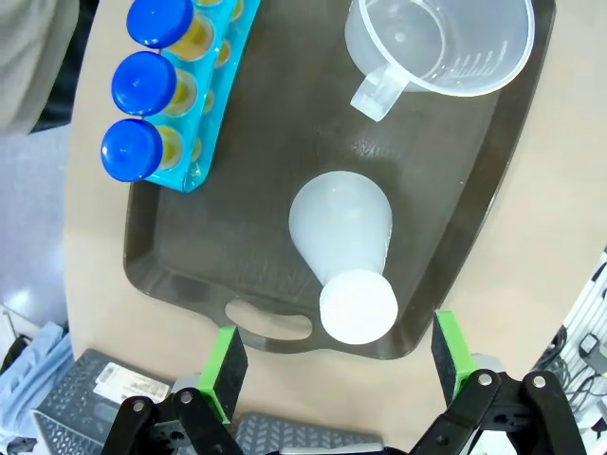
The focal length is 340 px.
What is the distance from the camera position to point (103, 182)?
0.286 m

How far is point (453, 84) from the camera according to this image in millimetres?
165

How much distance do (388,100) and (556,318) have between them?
366mm

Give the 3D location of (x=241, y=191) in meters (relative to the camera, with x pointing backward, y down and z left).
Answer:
(-0.284, -0.035, 0.054)

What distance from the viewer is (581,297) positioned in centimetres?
48.6

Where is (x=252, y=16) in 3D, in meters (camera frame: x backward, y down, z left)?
(-0.220, -0.161, 0.040)

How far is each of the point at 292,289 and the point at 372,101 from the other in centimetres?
20.1

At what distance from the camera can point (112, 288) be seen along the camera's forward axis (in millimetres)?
331

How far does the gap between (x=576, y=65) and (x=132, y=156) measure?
37.8 centimetres

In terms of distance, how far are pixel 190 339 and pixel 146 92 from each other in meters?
0.282

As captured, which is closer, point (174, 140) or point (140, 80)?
point (140, 80)

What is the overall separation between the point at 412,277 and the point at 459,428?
0.247 meters

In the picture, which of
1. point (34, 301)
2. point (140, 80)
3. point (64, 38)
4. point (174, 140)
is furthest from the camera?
point (34, 301)

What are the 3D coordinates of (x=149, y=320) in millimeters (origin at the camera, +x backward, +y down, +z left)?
(-345, 97, 173)

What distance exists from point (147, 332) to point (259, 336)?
0.476ft

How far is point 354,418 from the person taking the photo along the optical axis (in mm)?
400

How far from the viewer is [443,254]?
29.3 centimetres

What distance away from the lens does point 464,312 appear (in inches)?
13.11

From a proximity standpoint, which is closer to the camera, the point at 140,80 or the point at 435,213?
the point at 140,80

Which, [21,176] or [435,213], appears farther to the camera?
[21,176]

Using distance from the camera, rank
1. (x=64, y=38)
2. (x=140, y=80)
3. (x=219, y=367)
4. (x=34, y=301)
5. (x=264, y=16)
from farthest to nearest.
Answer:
(x=34, y=301), (x=64, y=38), (x=264, y=16), (x=140, y=80), (x=219, y=367)

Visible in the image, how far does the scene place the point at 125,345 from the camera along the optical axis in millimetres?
362

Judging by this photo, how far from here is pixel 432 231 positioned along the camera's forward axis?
0.295 m
